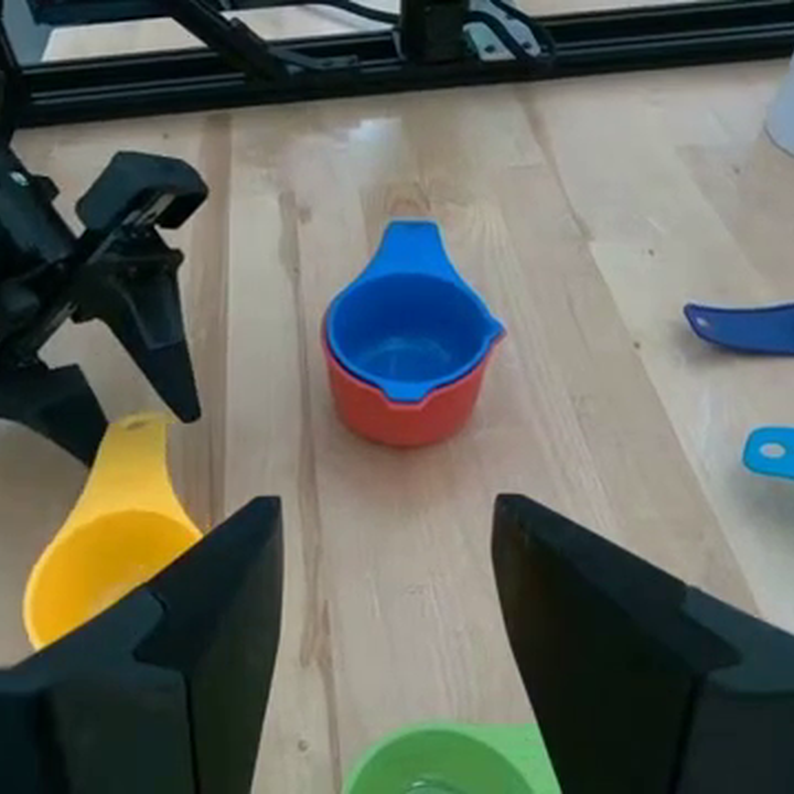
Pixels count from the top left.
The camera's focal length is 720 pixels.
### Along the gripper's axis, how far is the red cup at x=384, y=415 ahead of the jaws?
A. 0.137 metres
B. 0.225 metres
B. 0.225 metres

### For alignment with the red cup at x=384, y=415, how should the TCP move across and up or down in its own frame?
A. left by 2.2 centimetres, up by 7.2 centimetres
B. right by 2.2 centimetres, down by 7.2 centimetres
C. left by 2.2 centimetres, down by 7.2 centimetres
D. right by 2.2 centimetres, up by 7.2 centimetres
B. right by 2.2 centimetres, down by 7.2 centimetres

